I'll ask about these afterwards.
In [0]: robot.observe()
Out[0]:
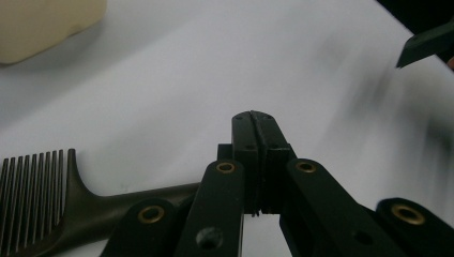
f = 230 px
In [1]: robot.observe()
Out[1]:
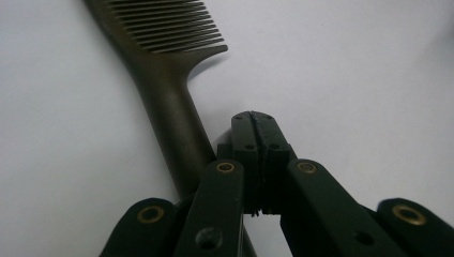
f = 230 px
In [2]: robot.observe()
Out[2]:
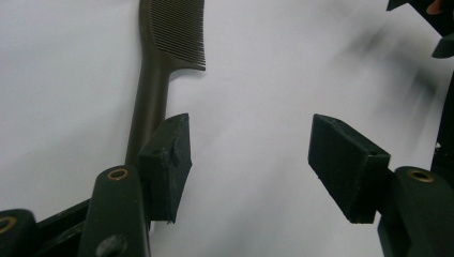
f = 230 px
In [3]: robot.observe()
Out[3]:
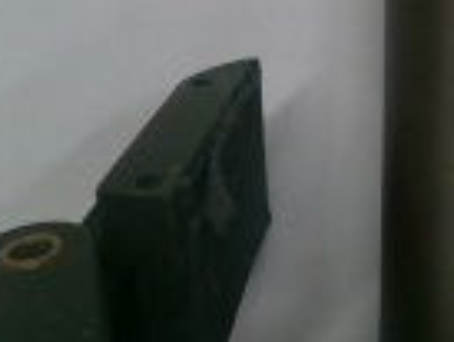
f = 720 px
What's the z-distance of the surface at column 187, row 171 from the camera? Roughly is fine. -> 68 mm
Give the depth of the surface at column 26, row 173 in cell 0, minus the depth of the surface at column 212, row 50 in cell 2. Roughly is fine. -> -88 mm
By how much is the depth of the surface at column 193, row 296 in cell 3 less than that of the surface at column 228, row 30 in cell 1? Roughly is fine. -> 53 mm
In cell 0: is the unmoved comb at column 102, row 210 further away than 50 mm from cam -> yes
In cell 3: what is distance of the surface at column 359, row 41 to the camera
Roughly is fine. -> 111 mm
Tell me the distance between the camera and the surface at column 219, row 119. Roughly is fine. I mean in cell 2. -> 171 mm
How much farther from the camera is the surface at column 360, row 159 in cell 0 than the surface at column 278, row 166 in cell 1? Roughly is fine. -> 123 mm
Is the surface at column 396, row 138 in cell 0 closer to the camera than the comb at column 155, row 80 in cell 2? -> no
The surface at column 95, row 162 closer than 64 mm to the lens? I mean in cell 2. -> no
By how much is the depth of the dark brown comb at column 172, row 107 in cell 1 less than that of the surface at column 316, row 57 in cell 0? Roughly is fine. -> 145 mm
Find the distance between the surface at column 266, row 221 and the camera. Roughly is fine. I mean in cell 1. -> 105 mm
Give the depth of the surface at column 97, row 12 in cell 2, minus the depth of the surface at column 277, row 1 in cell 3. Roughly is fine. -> 49 mm
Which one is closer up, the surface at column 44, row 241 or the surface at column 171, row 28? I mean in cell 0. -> the surface at column 44, row 241
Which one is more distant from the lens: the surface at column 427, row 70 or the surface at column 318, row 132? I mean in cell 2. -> the surface at column 427, row 70
